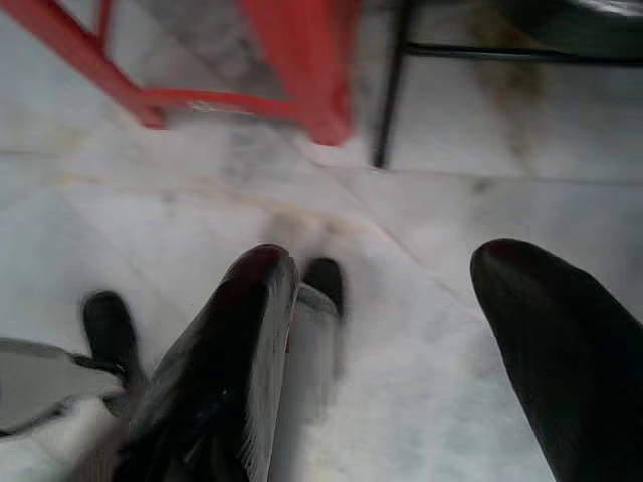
[request] Depth to the black chair leg near (391, 90), please.
[reply] 48.1 centimeters
[request] I'm wondering how far pixel (322, 237) is from pixel (89, 240).
[reply] 37.2 centimeters
[request] When you look at this picture and think about how far things are from the camera, which would you say is nearer, pixel (413, 415) or pixel (529, 411)?
[reply] pixel (529, 411)
[request] Say the depth of pixel (122, 237).
[reply] 64.5 centimeters
[request] What is the depth value of pixel (310, 185)?
[reply] 62.8 centimeters
